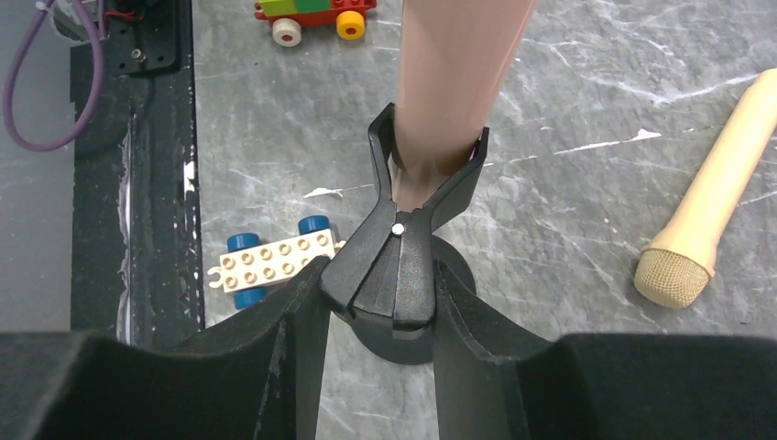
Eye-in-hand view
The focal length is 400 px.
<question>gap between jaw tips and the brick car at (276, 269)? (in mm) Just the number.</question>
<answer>199</answer>
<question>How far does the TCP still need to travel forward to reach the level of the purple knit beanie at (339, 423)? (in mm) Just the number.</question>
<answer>not found</answer>
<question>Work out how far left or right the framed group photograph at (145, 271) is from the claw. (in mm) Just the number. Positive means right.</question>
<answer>no framed group photograph visible</answer>
